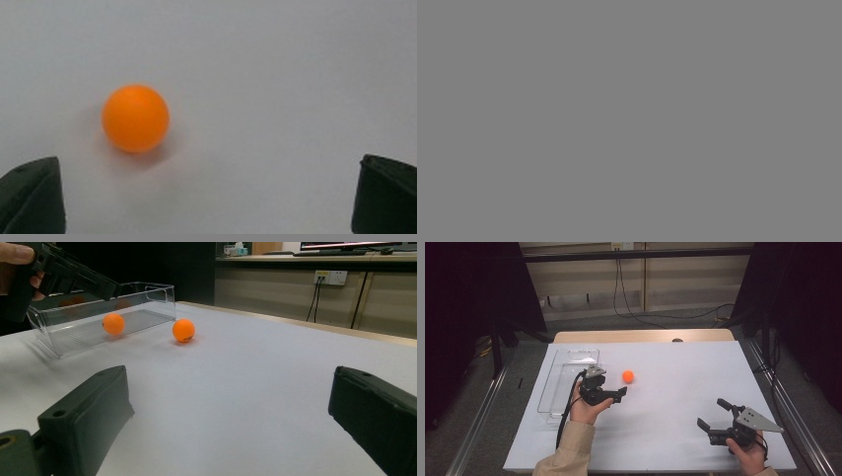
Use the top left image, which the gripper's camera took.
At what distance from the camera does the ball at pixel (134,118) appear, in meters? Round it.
0.20 meters
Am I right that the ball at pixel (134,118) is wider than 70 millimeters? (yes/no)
no
